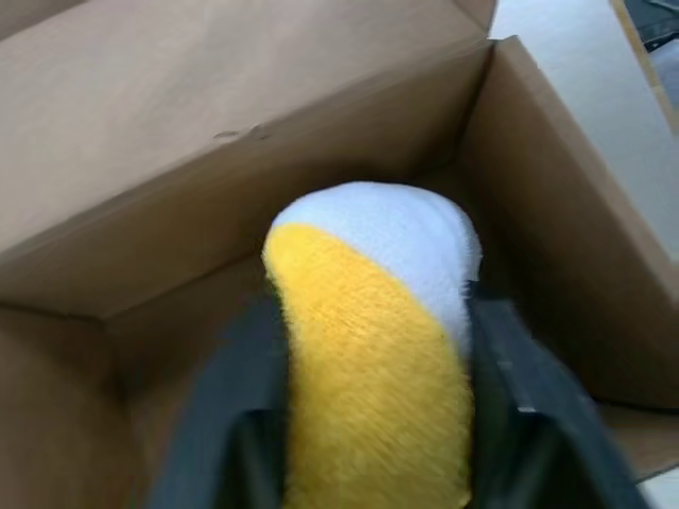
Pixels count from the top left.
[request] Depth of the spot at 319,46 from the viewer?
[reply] 0.089 metres.
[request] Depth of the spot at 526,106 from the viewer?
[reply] 0.082 metres.
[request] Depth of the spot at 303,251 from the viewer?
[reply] 0.076 metres.
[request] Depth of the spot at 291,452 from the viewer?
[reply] 0.064 metres.
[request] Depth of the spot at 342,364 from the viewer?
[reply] 0.066 metres.
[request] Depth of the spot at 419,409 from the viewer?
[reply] 0.064 metres.
